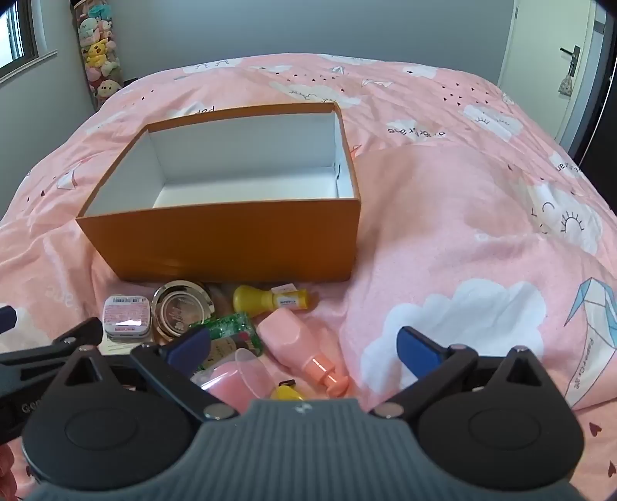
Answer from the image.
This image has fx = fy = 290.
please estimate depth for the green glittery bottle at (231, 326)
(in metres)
0.274 metres.
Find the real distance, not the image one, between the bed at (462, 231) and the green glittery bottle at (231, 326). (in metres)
0.236 metres.
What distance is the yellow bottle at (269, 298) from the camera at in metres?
0.304 metres.
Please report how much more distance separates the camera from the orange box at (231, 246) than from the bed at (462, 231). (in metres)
0.040 metres.
